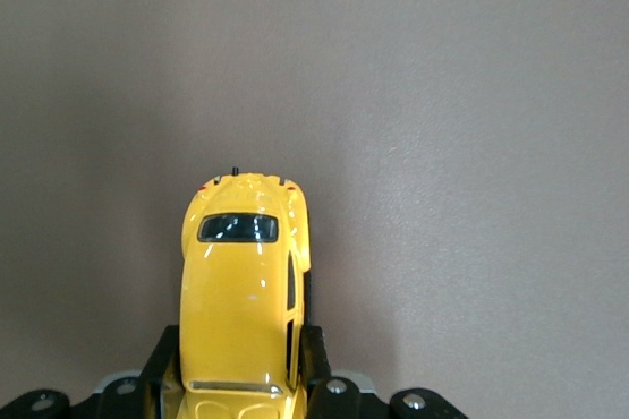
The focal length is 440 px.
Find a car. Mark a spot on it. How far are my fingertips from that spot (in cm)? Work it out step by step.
Where the fingertips would meet: at (242, 349), depth: about 16.4 cm
Car: at (245, 236), depth: about 13.9 cm
Ahead = object depth - fingertip depth = 13.9 - 16.4 = -2.5 cm
Right of the fingertips: about 0.3 cm
Down from the fingertips: about -4.6 cm
Straight-line distance = sqrt(ahead^2 + right^2 + down^2) = sqrt((-2.5)^2 + 0.3^2 + (-4.6)^2) = 5.2 cm
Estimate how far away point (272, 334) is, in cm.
13.4
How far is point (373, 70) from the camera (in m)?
0.172
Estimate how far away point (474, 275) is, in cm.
16.4
